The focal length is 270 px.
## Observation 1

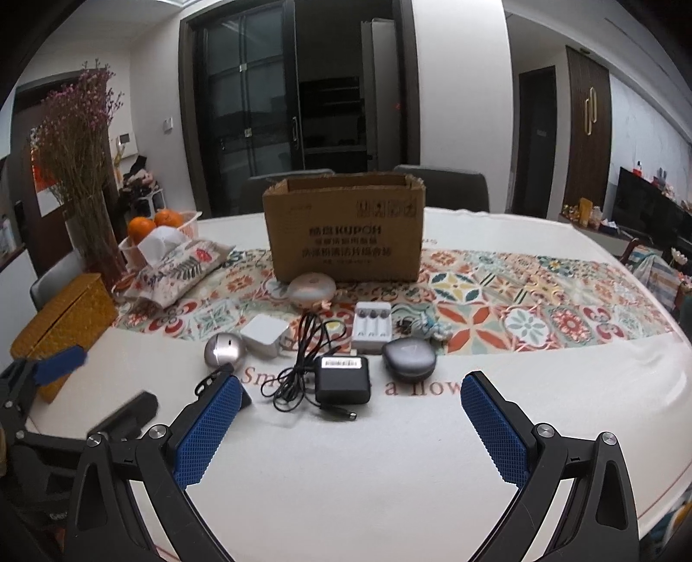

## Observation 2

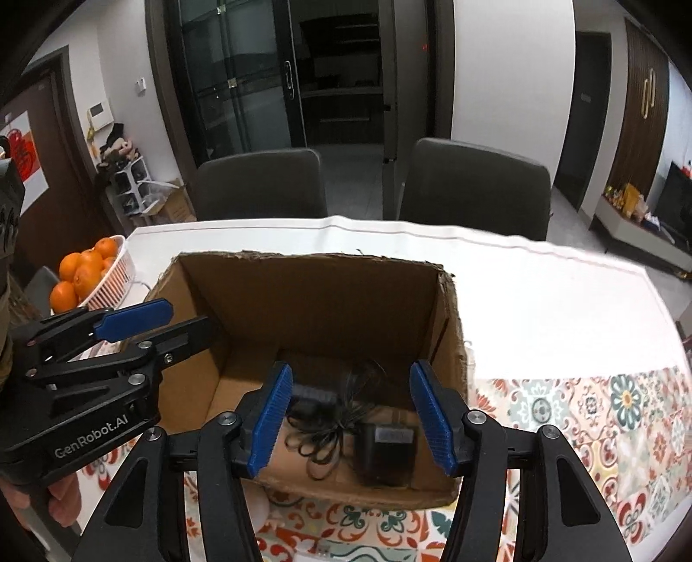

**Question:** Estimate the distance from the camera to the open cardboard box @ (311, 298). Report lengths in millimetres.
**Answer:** 220 millimeters, roughly.

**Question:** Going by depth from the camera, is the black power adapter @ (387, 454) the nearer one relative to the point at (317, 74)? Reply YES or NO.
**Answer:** YES

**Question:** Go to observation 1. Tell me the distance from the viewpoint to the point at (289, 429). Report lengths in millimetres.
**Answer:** Roughly 224 millimeters from the viewpoint.

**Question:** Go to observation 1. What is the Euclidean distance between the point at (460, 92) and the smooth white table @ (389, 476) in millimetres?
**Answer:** Roughly 1710 millimeters.

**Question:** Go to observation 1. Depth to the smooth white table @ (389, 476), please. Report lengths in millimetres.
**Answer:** Roughly 184 millimeters.

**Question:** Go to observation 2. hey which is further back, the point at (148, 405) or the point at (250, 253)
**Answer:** The point at (250, 253) is the farther one.

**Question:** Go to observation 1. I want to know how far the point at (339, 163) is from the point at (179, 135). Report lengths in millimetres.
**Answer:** Straight line: 1296 millimeters.

